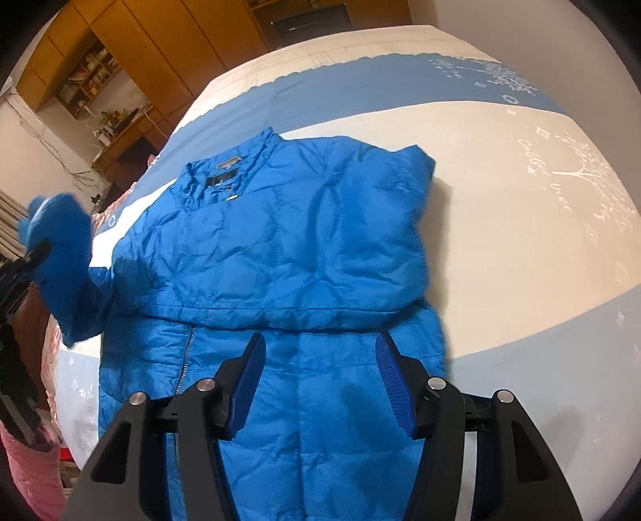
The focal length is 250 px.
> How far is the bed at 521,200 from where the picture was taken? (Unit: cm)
18.1 cm.
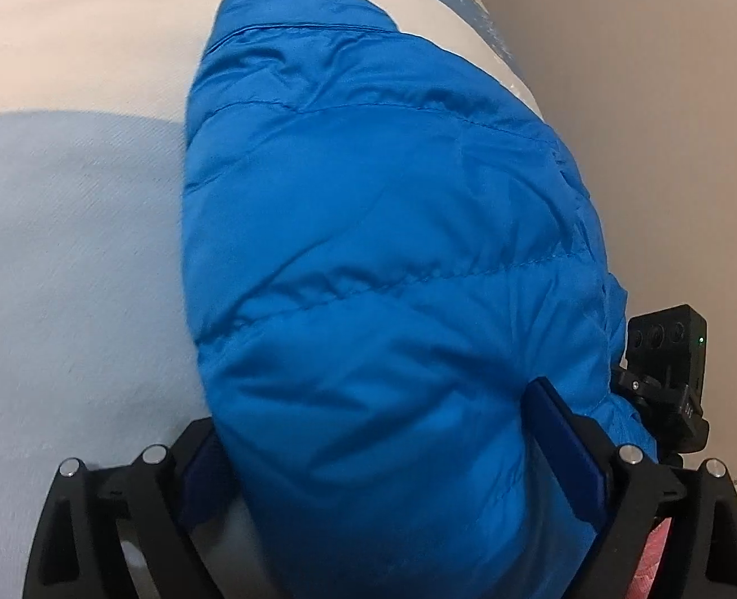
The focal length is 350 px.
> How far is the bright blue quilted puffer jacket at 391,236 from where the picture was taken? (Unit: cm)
8.5 cm.
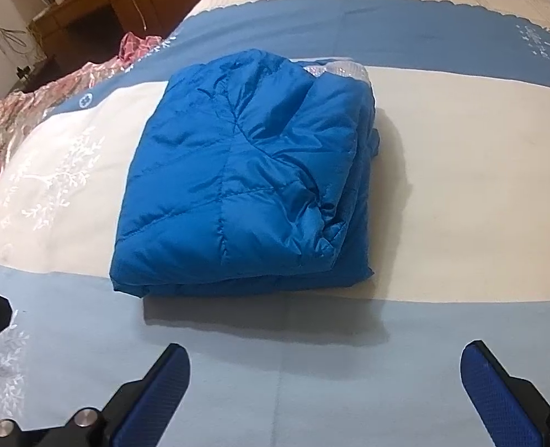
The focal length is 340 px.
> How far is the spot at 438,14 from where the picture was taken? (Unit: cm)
48.5 cm.
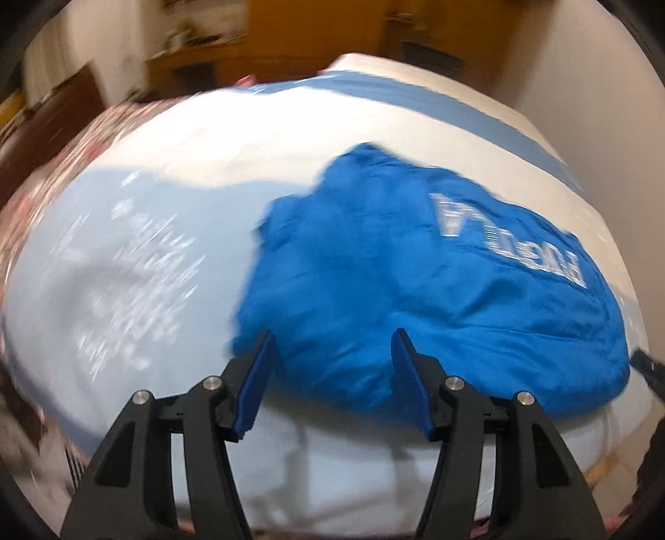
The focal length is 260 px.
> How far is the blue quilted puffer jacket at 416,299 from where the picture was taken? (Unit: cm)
17.6 cm.
